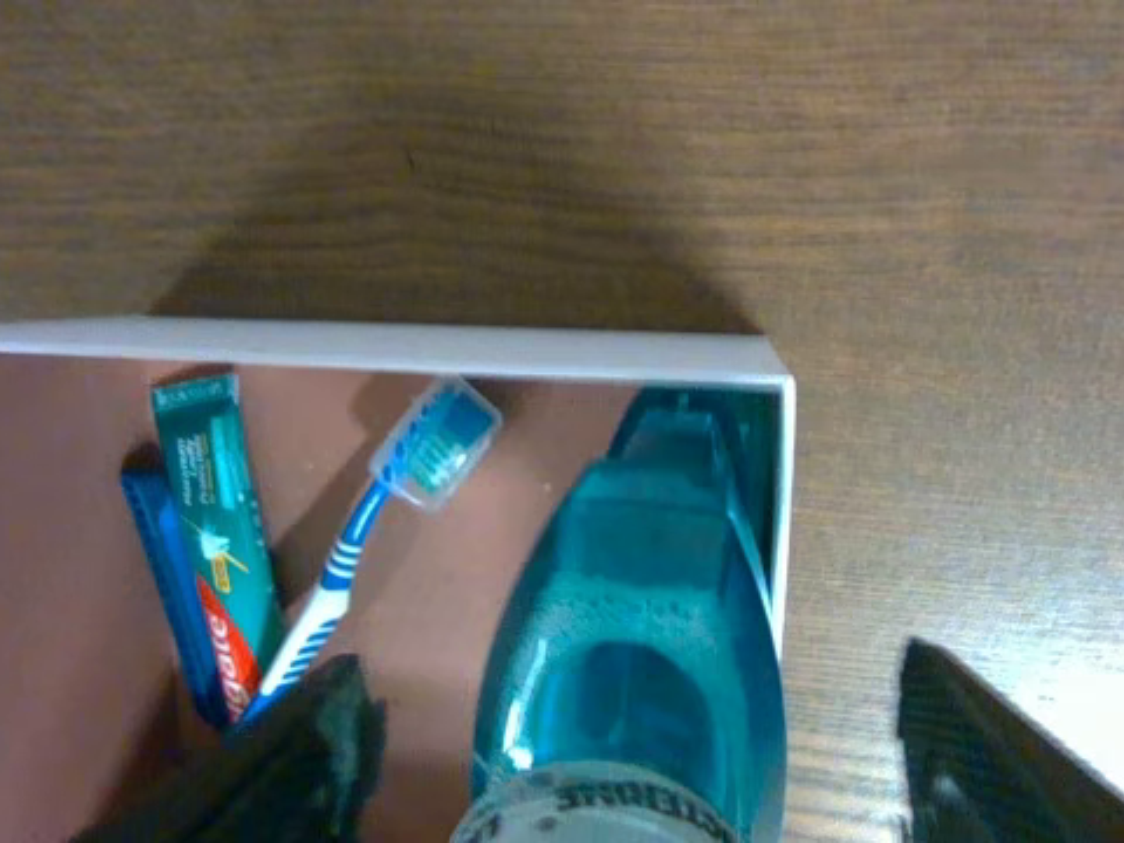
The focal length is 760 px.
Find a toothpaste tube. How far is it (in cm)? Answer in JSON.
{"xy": [195, 406], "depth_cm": 22.7}
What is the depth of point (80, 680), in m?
0.215
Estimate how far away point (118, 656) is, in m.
0.229
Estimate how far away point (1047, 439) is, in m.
0.199
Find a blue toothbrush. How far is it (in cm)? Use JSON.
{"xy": [425, 460], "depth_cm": 21.0}
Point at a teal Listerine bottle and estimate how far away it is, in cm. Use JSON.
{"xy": [633, 713], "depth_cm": 7.9}
